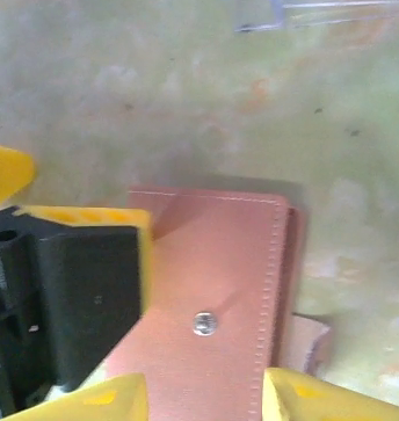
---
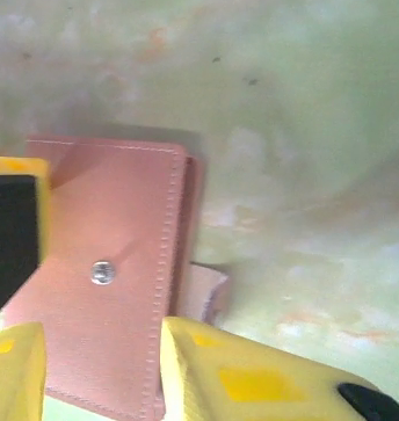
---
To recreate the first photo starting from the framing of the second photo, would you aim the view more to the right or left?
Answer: left
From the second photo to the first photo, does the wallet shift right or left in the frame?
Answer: right
